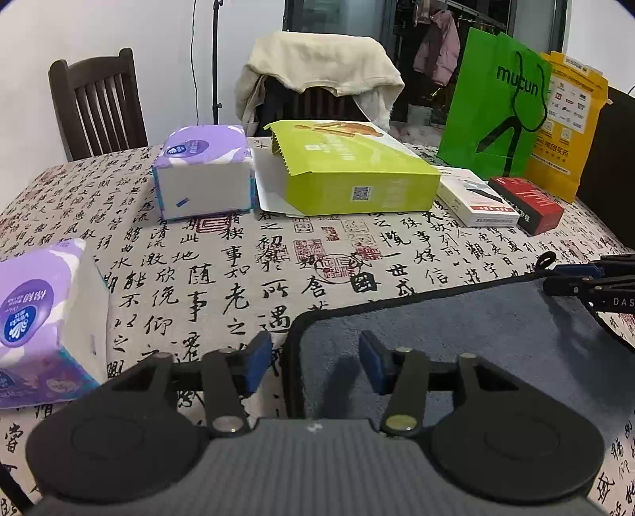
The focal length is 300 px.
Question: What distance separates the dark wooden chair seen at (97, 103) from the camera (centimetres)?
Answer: The camera is 53.9 cm from the dark wooden chair seen at (97, 103).

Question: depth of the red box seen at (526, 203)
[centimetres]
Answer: It's 32.5 cm away.

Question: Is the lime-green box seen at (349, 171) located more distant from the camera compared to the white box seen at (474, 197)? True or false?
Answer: False

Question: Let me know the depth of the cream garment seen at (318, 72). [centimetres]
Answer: Roughly 100.2 cm.

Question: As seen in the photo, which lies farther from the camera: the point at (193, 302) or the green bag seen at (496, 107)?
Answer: The green bag seen at (496, 107) is more distant.

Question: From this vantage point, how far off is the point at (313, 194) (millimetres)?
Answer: Roughly 283 mm from the viewpoint.

